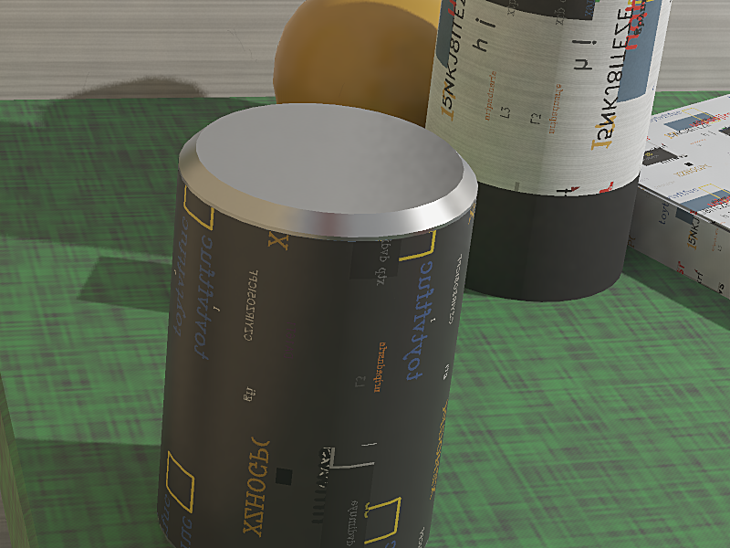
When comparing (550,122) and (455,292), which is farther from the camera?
(550,122)

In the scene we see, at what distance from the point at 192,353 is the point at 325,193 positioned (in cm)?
5.4

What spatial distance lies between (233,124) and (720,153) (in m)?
0.293

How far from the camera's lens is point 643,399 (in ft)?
1.968

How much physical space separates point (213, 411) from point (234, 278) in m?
0.038

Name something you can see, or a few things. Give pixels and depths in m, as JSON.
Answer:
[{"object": "can", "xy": [311, 329], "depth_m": 0.449}]

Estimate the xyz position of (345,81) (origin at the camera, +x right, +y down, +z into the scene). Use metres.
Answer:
(-0.007, -0.069, 0.686)

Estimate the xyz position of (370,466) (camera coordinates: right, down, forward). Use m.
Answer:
(0.001, 0.047, 0.471)

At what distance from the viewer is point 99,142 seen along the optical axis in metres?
0.733

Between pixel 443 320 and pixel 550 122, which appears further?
pixel 550 122

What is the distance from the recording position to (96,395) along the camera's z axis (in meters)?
0.569

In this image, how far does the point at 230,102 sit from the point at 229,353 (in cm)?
33.5

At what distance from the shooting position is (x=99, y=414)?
1.837 feet

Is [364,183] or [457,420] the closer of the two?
[364,183]

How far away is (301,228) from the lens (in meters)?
0.439

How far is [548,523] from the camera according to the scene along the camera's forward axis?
1.748 feet

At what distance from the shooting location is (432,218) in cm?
44.9

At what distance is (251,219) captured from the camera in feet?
1.449
